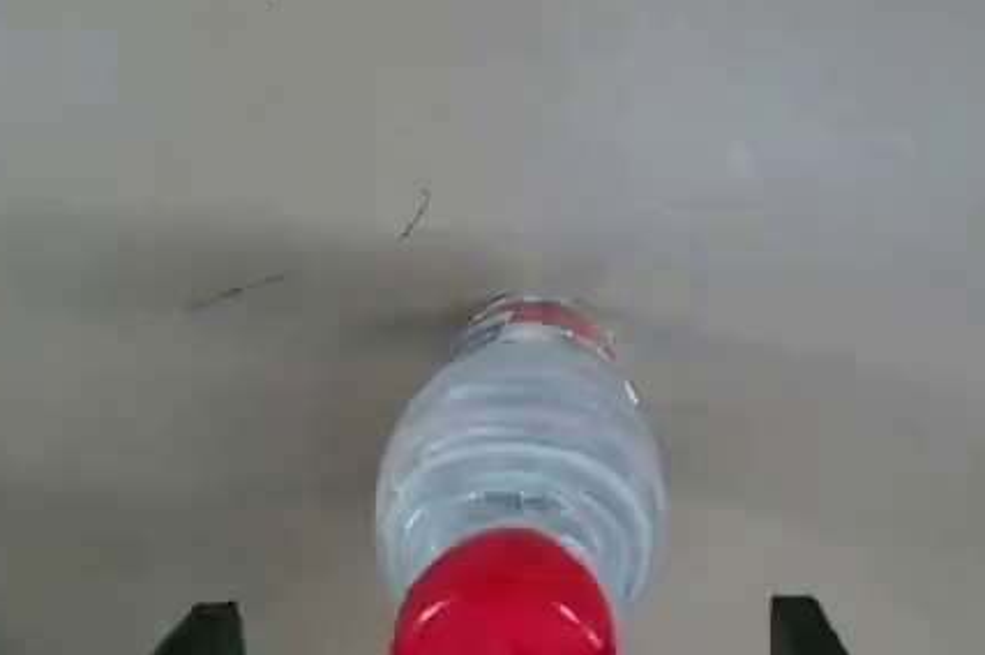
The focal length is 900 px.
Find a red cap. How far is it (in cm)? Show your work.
Pixel: (501, 644)
Opposite edges: (391, 652), (614, 652)
Size in pixels = 614 − 391 = 223 px
True size ≈ 3.2 cm
Depth = focal length × true size / size in pixels = 900 × 3.2 / 223 = 12.9 cm
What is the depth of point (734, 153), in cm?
32.3
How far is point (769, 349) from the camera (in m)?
0.331
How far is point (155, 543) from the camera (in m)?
0.343
